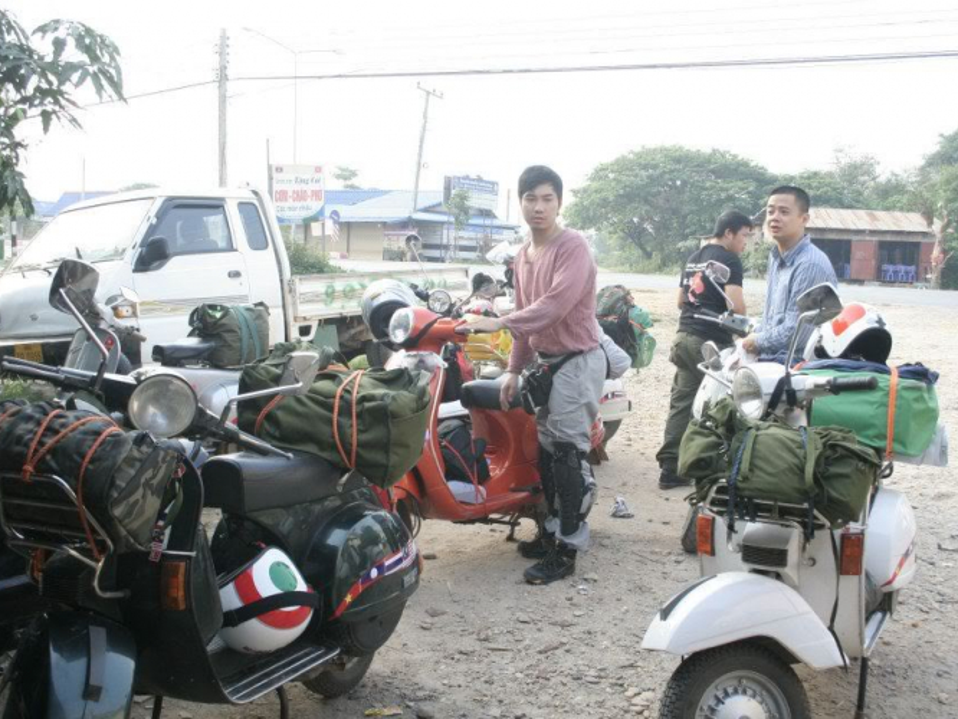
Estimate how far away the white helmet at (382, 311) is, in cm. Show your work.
Edges: (409, 285), (369, 331)
Actual size ≈ 30.5 cm
Size in the image = √((409 − 369)² + (331 − 285)²) = 61 px
Focal length ≈ 910 px
Distance = focal length × actual size / size in the image = 910 × 30.5 / 61 = 455.0 cm
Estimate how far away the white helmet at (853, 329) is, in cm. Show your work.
Edges: (814, 341), (892, 341)
Actual size ≈ 27.0 cm
Size in the image = 892 − 814 = 78 px
Distance = focal length × actual size / size in the image = 910 × 27.0 / 78 = 315.0 cm
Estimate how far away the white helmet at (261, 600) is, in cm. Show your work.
Edges: (267, 547), (267, 652)
Actual size ≈ 28.0 cm
Size in the image = 652 − 547 = 105 px
Distance = focal length × actual size / size in the image = 910 × 28.0 / 105 = 242.7 cm
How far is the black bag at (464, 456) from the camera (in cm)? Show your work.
Edges: (465, 420), (465, 482)
Actual size ≈ 29.7 cm
Size in the image = 482 − 420 = 62 px
Distance = focal length × actual size / size in the image = 910 × 29.7 / 62 = 435.9 cm
